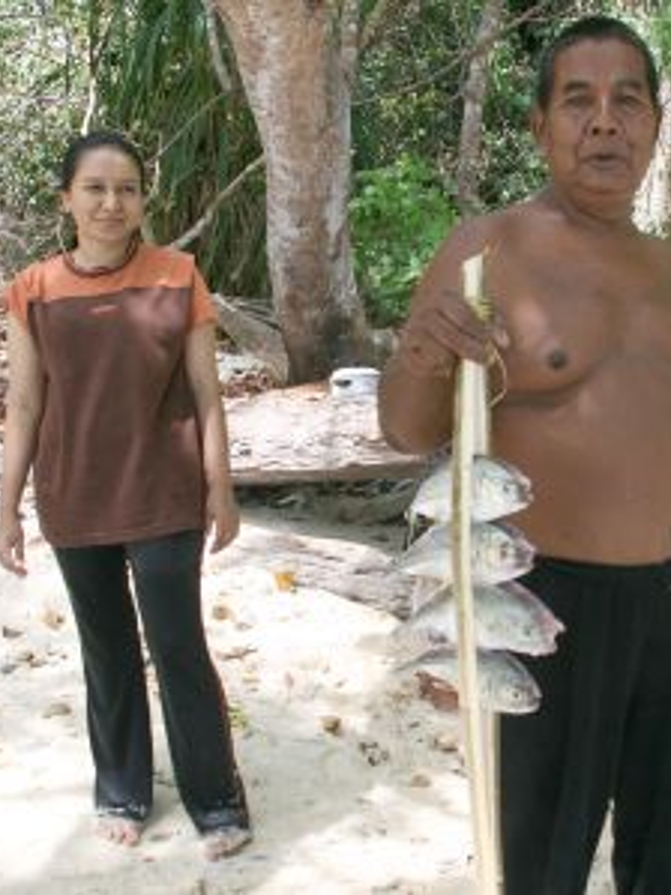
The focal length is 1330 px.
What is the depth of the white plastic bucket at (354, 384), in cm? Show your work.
Edges: (329, 381), (379, 381)
Physical size: about 17.0 cm
Size in the image = 379 - 329 = 50 px
Distance = focal length * physical size / size in the image = 1330 * 17.0 / 50 = 452.2 cm
